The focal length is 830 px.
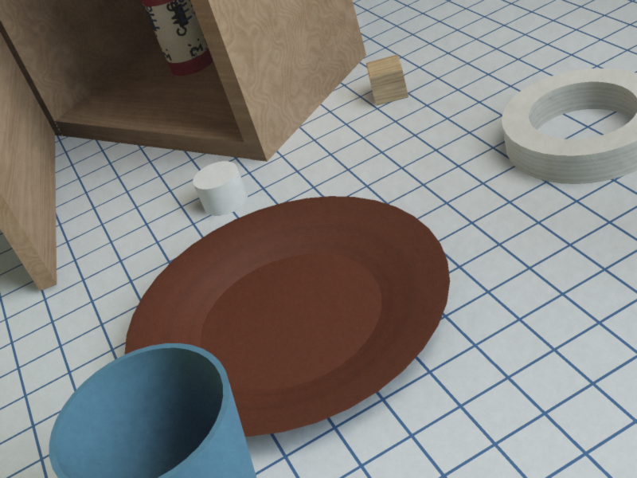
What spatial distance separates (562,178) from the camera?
0.577m

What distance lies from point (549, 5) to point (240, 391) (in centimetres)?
50.4

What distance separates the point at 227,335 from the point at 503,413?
0.622 feet

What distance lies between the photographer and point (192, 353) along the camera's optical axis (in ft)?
1.306

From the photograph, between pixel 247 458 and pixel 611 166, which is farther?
pixel 611 166

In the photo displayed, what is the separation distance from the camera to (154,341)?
54.3cm

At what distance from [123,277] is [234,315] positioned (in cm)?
12.1

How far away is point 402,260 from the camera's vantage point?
1.784 feet

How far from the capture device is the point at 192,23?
82.0 cm

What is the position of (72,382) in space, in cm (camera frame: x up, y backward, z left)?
(-9.5, -55.6, 16.5)

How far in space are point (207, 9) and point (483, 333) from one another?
32.1 centimetres

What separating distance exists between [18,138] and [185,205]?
0.155 metres

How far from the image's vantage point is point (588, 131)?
619 mm

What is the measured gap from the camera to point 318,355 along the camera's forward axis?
508mm

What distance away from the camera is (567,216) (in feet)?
1.812

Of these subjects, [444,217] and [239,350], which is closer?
[239,350]

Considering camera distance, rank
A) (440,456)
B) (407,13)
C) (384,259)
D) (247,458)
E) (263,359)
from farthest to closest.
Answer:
(407,13) → (384,259) → (263,359) → (440,456) → (247,458)

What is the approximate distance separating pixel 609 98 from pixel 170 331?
366mm

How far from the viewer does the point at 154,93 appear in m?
0.831

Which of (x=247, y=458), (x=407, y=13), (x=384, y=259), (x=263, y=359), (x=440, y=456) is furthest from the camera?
(x=407, y=13)

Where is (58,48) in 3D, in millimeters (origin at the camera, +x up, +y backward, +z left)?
(191, -834, 261)

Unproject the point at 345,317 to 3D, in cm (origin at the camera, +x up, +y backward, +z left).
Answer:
(-5.0, -52.8, -1.7)

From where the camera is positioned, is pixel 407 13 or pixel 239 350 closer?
pixel 239 350
